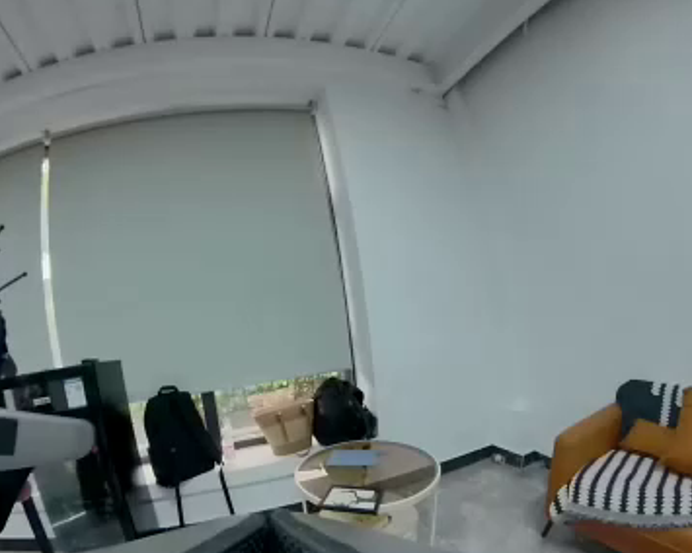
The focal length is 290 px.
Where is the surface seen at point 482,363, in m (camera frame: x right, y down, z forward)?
(1.009, 0.574, 2.080)

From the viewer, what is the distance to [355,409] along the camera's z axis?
58.65 inches

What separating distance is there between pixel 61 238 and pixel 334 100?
6.479 ft

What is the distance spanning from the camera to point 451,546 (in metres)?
1.047

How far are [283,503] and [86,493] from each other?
3.532 feet

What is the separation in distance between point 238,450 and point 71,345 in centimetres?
123.2

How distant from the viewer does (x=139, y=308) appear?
1.422 metres

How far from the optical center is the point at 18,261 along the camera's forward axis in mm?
1168

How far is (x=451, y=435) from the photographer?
1853 mm

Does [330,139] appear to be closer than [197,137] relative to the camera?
No

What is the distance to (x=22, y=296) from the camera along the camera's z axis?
1133 mm

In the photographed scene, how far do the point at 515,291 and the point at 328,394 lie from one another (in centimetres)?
149.2

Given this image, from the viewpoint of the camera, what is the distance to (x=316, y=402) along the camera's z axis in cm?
159.2

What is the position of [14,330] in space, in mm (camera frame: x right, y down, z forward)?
(-1929, 163, 1060)

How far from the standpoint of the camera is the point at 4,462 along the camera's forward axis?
6.0 centimetres

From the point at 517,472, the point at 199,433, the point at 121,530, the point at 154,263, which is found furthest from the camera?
the point at 517,472

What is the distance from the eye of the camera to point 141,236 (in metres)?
1.521

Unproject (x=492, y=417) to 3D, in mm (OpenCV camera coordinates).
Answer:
(1161, 988, 2052)

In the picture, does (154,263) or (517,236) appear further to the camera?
(517,236)

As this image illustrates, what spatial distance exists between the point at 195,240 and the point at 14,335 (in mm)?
1296

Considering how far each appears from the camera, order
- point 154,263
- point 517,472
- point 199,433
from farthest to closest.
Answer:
point 517,472 > point 154,263 > point 199,433

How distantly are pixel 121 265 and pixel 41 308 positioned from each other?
58.0 cm
